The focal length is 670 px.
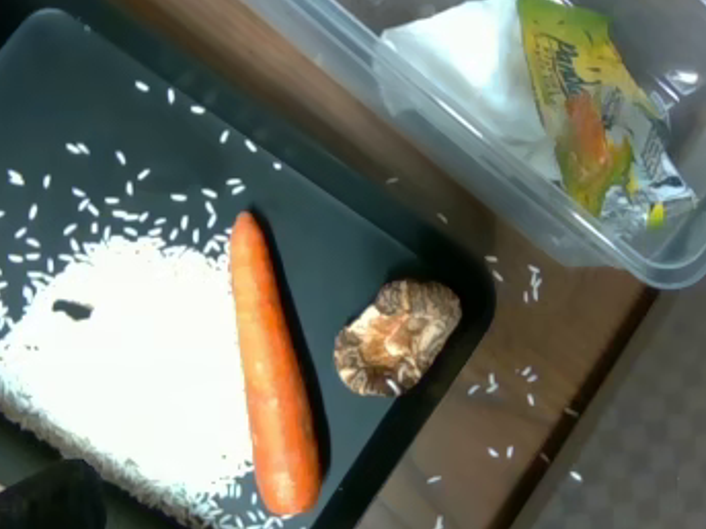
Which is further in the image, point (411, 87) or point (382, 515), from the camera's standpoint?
point (382, 515)

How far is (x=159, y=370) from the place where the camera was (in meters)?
0.323

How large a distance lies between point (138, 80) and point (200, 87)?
3.0cm

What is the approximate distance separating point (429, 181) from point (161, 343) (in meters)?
0.151

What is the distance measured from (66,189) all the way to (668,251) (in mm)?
272

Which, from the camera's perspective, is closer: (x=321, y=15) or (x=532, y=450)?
(x=321, y=15)

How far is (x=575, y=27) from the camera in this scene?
0.315 meters

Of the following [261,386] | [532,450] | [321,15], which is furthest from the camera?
[532,450]

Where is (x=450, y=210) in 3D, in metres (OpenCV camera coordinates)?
(0.049, -0.027, 0.333)

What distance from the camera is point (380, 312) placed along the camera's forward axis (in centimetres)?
30.5

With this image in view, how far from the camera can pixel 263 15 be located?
33.4 centimetres

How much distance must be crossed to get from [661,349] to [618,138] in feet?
0.484

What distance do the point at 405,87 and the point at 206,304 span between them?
143 mm

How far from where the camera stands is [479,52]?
314 mm

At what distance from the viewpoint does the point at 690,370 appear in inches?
12.91

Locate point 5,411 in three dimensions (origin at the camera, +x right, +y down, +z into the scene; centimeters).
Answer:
(-15.8, 6.7, 32.2)

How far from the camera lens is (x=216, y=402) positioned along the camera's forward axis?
0.322 metres

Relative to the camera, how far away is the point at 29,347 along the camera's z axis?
324 millimetres

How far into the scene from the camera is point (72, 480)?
92 millimetres

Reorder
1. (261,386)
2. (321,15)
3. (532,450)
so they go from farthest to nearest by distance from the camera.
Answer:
1. (532,450)
2. (261,386)
3. (321,15)

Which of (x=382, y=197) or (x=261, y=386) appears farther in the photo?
(x=382, y=197)

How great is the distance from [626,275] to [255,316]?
187 millimetres

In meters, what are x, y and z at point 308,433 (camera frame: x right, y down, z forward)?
(-0.019, 0.076, 0.305)
